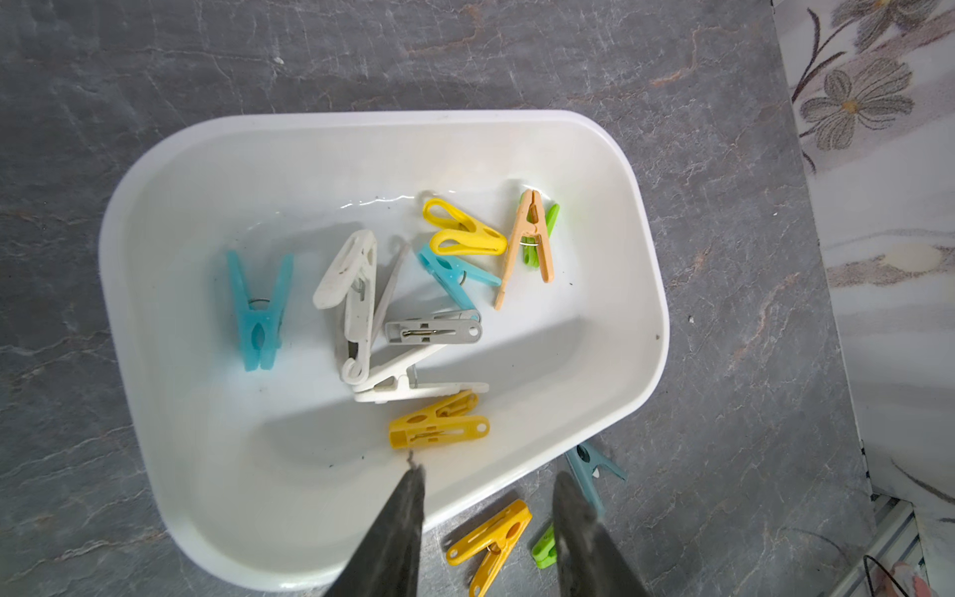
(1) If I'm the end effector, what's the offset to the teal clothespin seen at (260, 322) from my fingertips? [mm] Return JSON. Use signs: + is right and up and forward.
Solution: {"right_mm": -108, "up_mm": 5, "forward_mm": 75}
